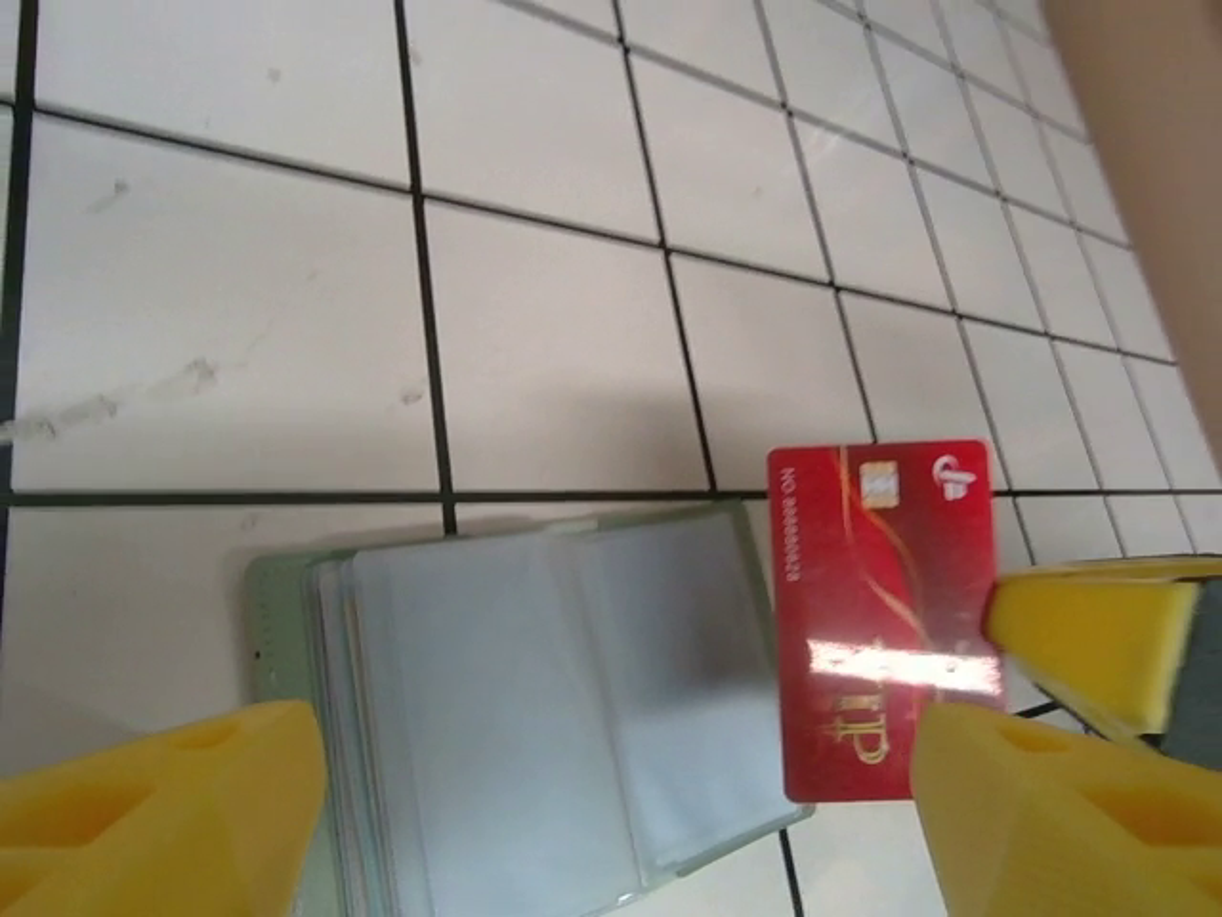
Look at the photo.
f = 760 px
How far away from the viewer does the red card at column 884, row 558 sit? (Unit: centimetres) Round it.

Estimated at 18 centimetres.

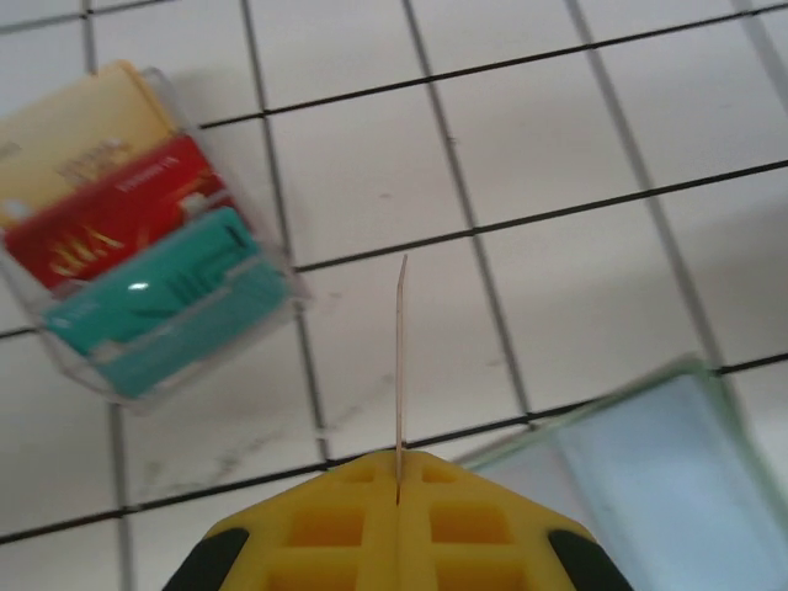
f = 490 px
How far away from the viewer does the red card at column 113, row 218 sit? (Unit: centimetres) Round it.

Estimated at 21 centimetres.

